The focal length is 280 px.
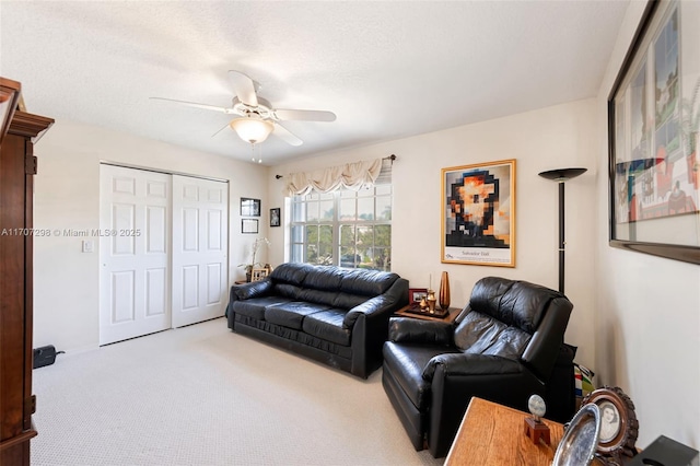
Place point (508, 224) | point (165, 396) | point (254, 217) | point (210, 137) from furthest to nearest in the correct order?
point (254, 217) → point (210, 137) → point (508, 224) → point (165, 396)

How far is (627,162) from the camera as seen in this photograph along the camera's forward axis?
4.60 ft

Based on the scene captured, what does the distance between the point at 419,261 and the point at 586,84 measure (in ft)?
7.02

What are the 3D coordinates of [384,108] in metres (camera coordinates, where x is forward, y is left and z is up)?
(2.66, -0.32, 1.16)

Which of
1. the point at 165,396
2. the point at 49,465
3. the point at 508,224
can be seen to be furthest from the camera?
the point at 508,224

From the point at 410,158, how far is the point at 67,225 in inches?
151

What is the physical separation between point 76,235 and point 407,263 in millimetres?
3681

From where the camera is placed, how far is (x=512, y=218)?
2732 millimetres

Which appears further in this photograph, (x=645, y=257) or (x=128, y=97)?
(x=128, y=97)

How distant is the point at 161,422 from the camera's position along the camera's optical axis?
1.95 m

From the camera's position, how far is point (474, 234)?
2.94 metres

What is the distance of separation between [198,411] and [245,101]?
2.28 meters

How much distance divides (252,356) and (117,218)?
2313mm

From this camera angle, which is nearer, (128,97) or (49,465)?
(49,465)

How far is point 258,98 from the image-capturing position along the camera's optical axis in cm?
226

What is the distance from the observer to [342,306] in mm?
3338

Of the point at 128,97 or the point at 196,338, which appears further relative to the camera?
the point at 196,338

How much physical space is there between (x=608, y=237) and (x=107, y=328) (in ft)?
15.9

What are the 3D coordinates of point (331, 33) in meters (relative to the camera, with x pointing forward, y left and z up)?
(1.64, 0.10, 1.15)

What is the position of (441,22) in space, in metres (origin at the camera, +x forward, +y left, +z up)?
(1.55, -0.50, 1.15)

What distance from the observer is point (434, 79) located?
84.0 inches

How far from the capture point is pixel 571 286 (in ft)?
8.21

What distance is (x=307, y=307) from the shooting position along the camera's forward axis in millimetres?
3326
